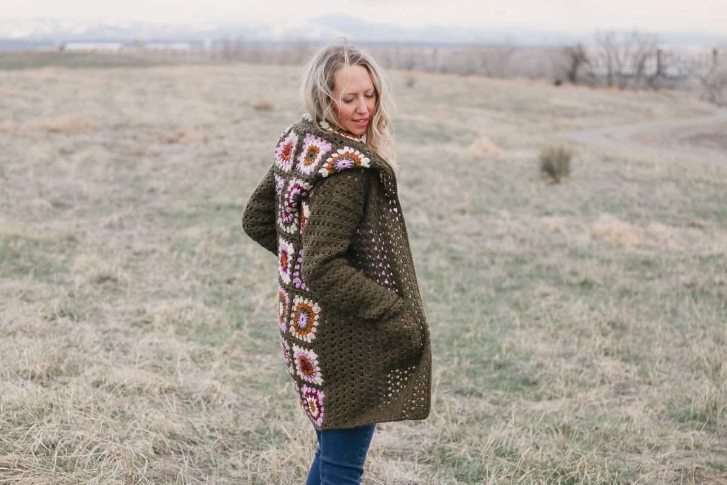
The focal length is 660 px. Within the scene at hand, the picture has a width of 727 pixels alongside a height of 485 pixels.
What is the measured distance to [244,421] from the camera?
3283 mm

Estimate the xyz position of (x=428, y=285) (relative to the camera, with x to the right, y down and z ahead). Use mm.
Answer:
(587, 385, 5969)

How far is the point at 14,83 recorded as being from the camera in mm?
21188

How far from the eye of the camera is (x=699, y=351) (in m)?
4.42

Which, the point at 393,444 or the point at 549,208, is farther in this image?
the point at 549,208

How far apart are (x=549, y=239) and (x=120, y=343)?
5.22 meters

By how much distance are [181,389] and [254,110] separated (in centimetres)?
1598

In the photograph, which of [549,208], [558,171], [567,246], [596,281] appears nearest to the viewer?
[596,281]

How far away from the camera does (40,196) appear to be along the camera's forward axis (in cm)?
820

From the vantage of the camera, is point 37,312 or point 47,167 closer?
point 37,312

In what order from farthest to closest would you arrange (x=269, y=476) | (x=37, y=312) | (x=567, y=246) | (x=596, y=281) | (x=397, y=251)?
(x=567, y=246) > (x=596, y=281) > (x=37, y=312) > (x=269, y=476) > (x=397, y=251)

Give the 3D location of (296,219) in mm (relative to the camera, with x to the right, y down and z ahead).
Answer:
(-186, -63, 1836)

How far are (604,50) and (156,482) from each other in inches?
2126

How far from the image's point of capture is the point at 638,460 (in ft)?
9.91

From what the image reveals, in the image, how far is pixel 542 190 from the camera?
10.9 metres

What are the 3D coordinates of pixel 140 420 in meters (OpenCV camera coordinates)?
(-1.02, 0.82, 3.04)

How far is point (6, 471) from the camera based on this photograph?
97.3 inches

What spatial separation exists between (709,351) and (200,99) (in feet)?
61.3

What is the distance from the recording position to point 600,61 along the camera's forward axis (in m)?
50.3

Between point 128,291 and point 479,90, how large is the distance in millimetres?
28225

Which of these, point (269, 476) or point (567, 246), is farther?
point (567, 246)

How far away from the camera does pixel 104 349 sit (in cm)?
395

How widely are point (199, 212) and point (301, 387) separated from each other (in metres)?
6.36
